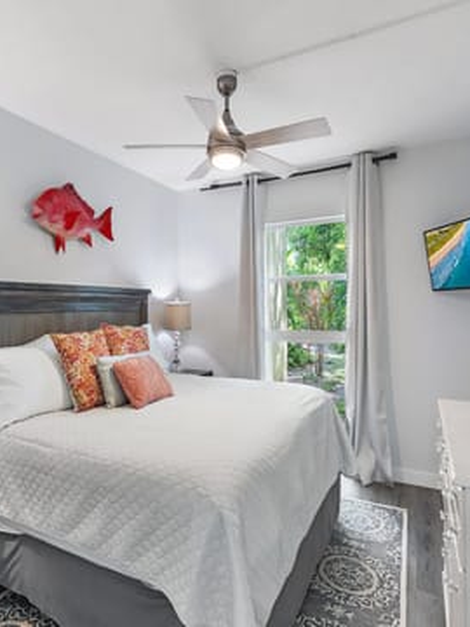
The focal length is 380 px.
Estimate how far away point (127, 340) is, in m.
2.869
